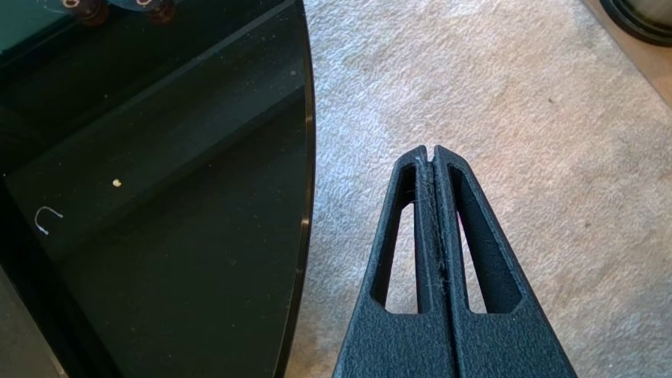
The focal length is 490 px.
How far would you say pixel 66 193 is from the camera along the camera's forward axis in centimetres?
27.3

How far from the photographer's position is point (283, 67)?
0.27m

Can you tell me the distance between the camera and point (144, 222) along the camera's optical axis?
26.7cm

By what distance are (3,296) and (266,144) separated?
148 millimetres

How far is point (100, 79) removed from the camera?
28.4cm

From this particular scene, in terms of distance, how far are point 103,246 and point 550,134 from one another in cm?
62.7

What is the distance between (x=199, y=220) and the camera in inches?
10.36

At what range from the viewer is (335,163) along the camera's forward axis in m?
0.72

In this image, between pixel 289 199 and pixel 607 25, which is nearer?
pixel 289 199

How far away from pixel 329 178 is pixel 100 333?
478mm

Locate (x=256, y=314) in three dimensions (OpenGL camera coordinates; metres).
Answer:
(-0.040, -0.063, -0.252)

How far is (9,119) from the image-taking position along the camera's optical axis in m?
0.28

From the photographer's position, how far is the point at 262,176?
10.33 inches

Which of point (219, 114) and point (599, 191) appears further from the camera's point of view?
point (599, 191)

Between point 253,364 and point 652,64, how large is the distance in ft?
2.48

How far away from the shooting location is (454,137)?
2.325ft

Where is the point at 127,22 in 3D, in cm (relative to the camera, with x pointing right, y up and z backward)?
(-11.7, 9.4, -28.9)

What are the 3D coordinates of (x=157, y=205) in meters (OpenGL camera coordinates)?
(-0.093, -0.009, -0.267)

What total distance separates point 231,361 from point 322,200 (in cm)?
46.1

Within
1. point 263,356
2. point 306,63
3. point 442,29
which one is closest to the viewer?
point 263,356

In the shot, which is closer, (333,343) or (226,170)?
(226,170)

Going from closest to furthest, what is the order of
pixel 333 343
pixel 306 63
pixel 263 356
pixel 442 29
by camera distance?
pixel 263 356 < pixel 306 63 < pixel 333 343 < pixel 442 29

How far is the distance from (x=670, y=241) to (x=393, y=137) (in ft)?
1.40
